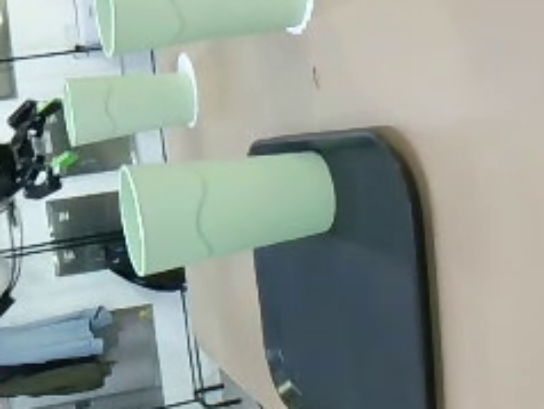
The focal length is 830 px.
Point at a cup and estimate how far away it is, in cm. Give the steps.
Pixel: (188, 213)
Endpoints: (219, 160), (237, 252)
Span in the image = sqrt((237 - 219)^2 + (252 - 160)^2) = 94 px
Actual span: about 7.1 cm
Distance = focal length * actual span / span in the image = 830 * 7.1 / 94 = 62.7 cm
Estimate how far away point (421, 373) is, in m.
0.532
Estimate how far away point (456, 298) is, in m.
0.493
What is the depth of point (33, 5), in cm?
413.8
